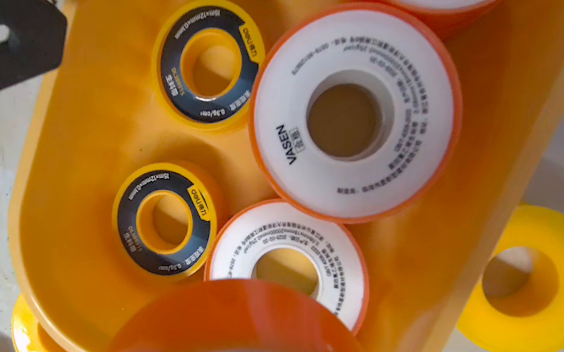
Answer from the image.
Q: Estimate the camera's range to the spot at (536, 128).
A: 138 mm.
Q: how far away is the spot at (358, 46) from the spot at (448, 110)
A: 37 mm.
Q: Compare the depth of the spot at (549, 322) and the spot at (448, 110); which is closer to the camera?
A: The spot at (448, 110).
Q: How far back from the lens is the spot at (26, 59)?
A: 122 mm.
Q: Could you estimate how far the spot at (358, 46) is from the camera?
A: 157 mm.
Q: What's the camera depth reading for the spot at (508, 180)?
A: 139 mm.
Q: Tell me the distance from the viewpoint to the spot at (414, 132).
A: 155 mm.
